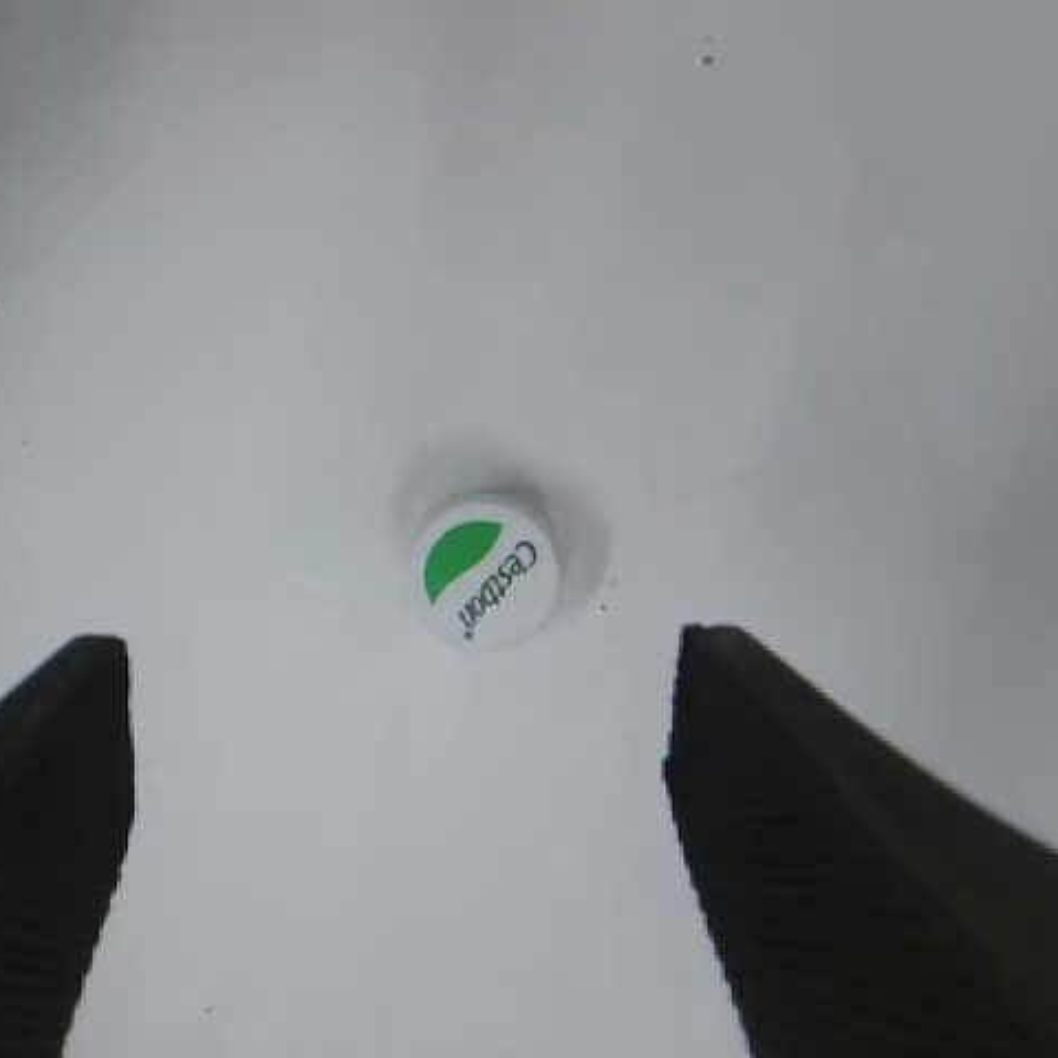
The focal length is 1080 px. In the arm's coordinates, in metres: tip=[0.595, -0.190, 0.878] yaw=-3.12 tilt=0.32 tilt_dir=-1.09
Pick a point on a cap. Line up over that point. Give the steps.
Cap: at (483, 576)
Going straight down, the gripper lands at: (460, 558)
Error right in the image: about 0.005 m
Error up in the image: about -0.003 m
Image right, in the arm's axes = (cos(yaw), sin(yaw)) = (cos(-3.12), sin(-3.12)) = (-1.000, -0.022)
Image up, in the arm's axes = (-sin(yaw), cos(yaw)) = (0.022, -1.000)
Move = error right * image right + error up * image up = 0.005 * (-1.000, -0.022) + (-0.003) * (0.022, -1.000) = (-0.005, 0.003) m
Target = tip + move = (0.595, -0.190) + (-0.005, 0.003) = (0.590, -0.187) m
Length of the move = sqrt((-0.005)^2 + 0.003^2) = 0.006 m
Lined up to begin with (within 0.02 m)? 0.006 < 0.02, so yes
